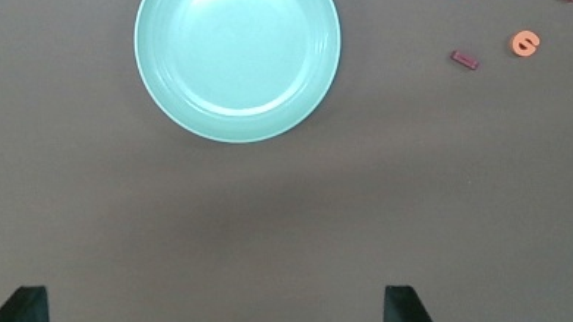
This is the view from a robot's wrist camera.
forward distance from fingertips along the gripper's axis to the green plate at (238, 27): 40 centimetres.
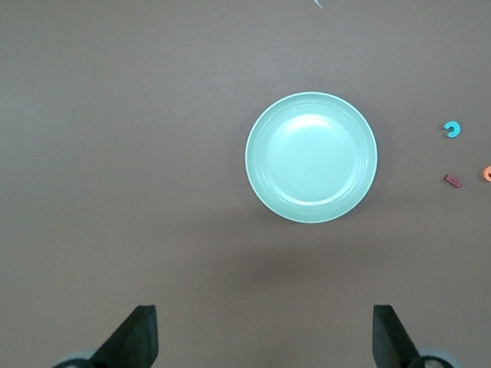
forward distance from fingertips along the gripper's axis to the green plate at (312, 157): 41 centimetres.
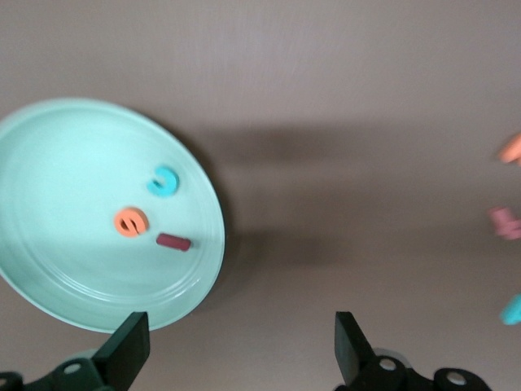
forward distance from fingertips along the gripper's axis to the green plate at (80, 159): 9 centimetres.
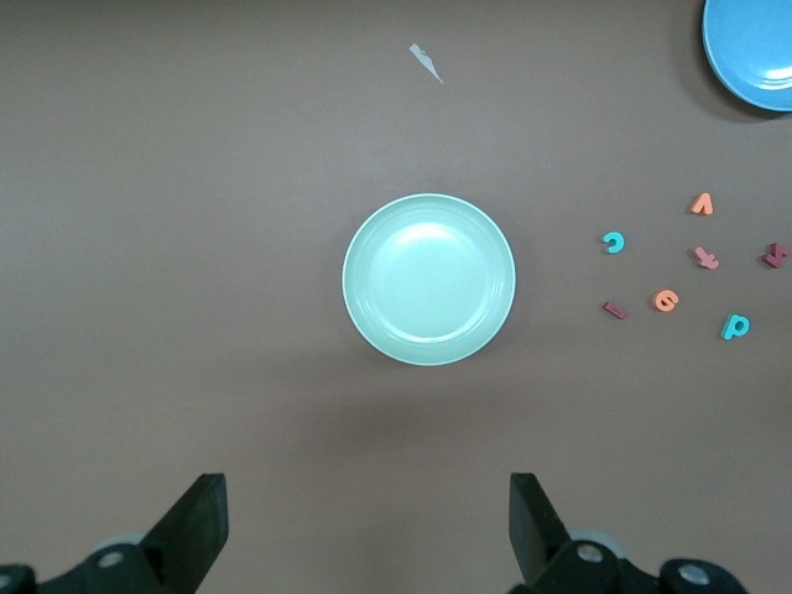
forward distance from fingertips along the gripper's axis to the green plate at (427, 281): 41 centimetres.
